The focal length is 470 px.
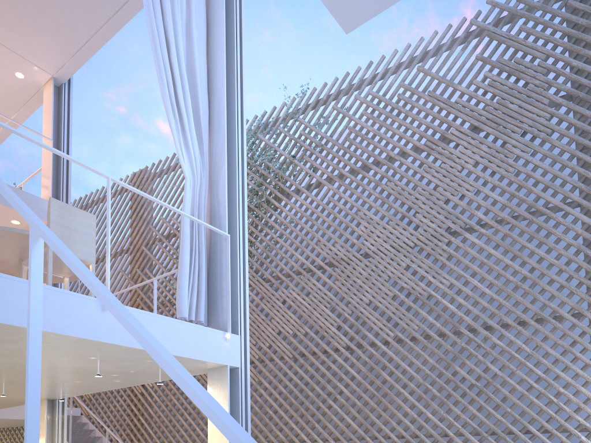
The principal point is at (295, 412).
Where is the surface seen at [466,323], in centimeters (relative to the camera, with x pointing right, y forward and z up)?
(167, 464, 87)

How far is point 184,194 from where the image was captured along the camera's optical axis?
234 centimetres

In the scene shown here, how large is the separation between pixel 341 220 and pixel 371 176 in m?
0.41

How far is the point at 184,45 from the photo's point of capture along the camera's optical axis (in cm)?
246

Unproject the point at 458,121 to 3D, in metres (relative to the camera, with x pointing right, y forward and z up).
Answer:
(1.65, 4.79, 2.94)

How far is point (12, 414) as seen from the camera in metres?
5.15

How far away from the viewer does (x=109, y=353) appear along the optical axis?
2024 mm

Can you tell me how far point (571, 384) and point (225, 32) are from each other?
9.59 feet

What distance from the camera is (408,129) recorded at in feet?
12.8

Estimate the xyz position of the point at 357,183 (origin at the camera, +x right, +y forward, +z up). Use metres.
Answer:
(0.53, 4.05, 1.95)

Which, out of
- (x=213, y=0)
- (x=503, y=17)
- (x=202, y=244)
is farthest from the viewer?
(x=503, y=17)

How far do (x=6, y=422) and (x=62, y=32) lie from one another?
403 cm

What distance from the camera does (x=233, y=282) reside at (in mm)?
2463

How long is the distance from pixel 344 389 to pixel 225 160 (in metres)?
2.05

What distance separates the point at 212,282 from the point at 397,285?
3.14 m

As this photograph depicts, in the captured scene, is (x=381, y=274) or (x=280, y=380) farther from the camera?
(x=280, y=380)

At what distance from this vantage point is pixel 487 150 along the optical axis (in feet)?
11.5

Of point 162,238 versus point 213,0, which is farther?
point 162,238

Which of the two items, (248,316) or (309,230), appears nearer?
(248,316)

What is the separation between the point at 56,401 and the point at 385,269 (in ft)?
9.03

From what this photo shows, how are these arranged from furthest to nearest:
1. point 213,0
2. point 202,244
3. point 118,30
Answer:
point 118,30 → point 213,0 → point 202,244

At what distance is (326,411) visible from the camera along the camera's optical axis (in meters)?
4.05

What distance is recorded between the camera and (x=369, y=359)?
3.89m
